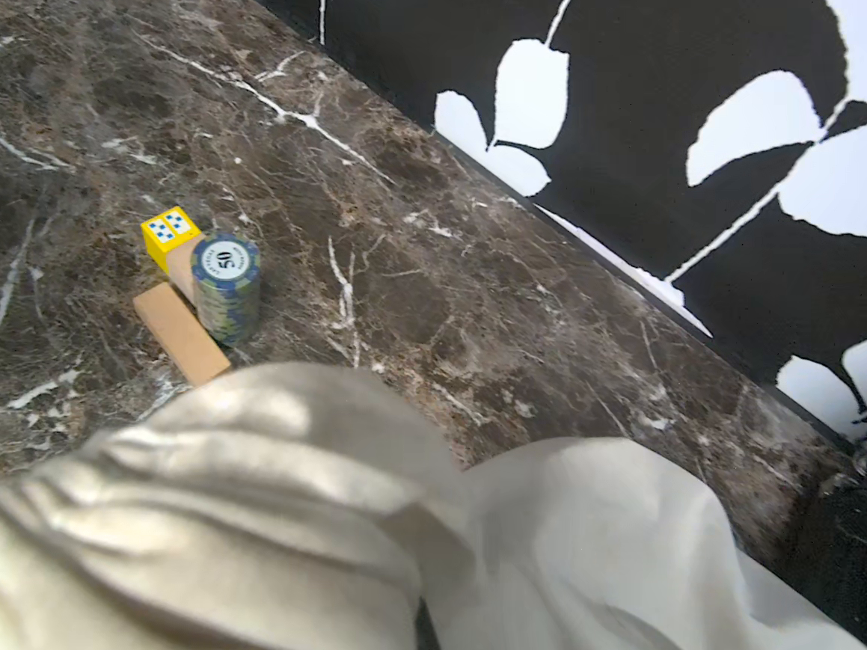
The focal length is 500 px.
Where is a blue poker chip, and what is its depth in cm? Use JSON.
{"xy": [227, 259], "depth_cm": 29.6}
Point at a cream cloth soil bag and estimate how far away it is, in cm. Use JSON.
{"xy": [646, 639], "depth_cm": 22.1}
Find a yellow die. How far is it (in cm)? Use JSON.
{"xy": [167, 230], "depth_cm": 34.2}
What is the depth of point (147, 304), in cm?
32.9
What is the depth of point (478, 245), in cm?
43.6
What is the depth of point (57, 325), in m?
0.323
